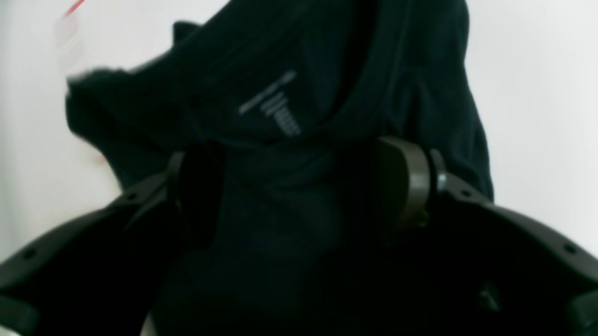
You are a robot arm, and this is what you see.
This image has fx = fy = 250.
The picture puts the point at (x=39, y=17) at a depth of 213 millimeters.
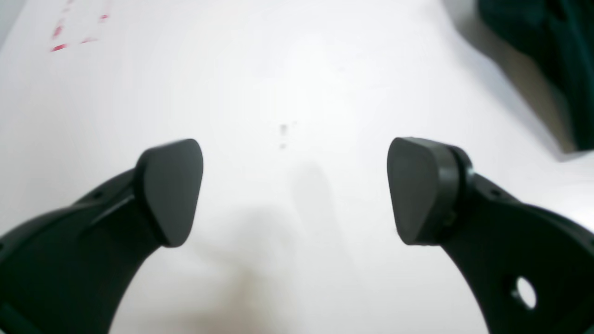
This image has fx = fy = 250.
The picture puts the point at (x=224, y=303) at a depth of 165 millimeters.
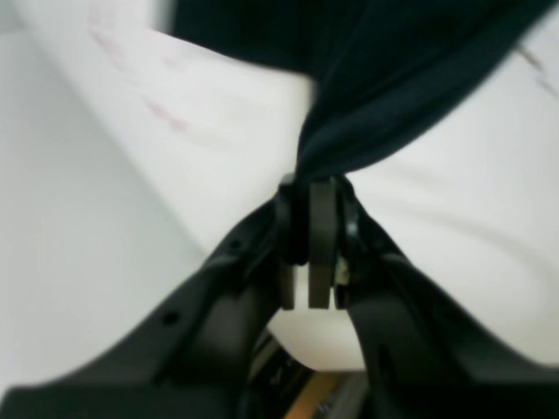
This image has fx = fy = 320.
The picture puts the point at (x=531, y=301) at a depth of 184 millimeters.
